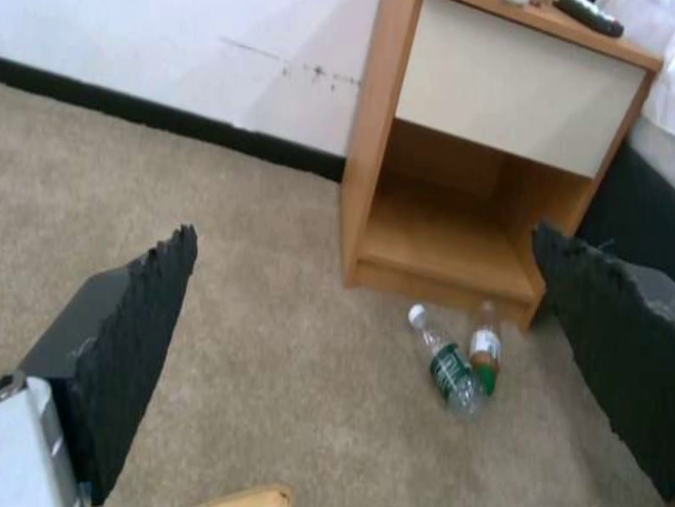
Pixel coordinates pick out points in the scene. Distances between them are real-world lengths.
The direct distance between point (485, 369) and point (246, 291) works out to 43.1cm.
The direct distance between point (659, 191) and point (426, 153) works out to 48.7cm.
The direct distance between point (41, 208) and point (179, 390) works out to 40.2cm.
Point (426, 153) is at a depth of 101.8cm.
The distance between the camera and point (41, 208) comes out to 74.2cm.
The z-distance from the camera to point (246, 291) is 74.8cm.
